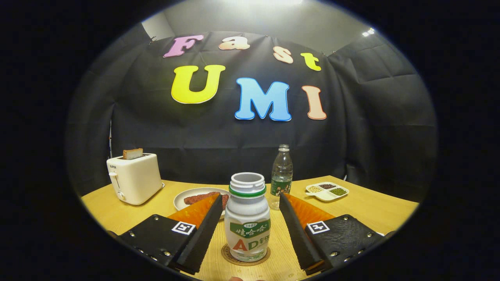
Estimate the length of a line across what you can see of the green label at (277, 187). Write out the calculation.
Actual span ~ 5.1 cm
Opposite edges: (270, 187), (290, 188)
Span in pixels = sqrt((290 - 270)**2 + (188 - 187)**2) = 20 px
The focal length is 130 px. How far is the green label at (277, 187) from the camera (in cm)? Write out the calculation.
Depth = focal length * actual span / span in pixels = 130 * 5.1 / 20 = 33.1 cm
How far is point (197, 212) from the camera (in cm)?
9.3
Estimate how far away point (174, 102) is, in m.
0.57
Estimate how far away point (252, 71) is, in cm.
67.7
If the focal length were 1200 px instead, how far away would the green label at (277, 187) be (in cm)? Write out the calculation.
Depth = focal length * actual span / span in pixels = 1200 * 5.1 / 20 = 306.0 cm
